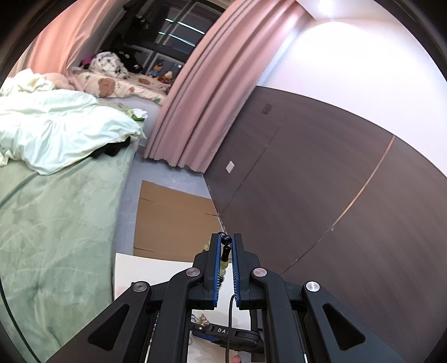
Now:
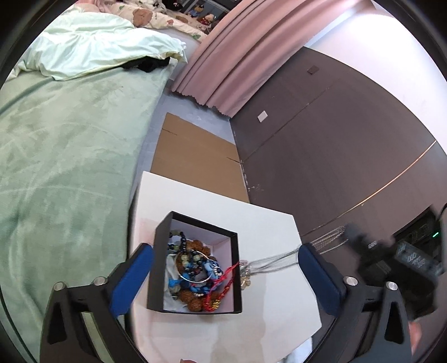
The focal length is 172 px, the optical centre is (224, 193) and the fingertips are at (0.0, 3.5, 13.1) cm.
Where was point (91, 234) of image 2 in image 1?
[87, 297]
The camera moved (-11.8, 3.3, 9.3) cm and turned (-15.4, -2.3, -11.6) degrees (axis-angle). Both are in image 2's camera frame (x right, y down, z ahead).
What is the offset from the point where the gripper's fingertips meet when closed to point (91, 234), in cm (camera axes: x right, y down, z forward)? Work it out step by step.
In image 1: (87, 297)
Lens distortion: too large to triangulate
Depth by eye ≈ 16.5 cm
Right of the camera ≈ -16.8 cm
Down from the camera ≈ 5.1 cm
From the fingertips = (right, down, depth) − fingertips = (-16.8, 5.1, 16.5) − (0.0, 3.5, 13.1) = (-16.8, 1.6, 3.4) cm
Between the fingers? no
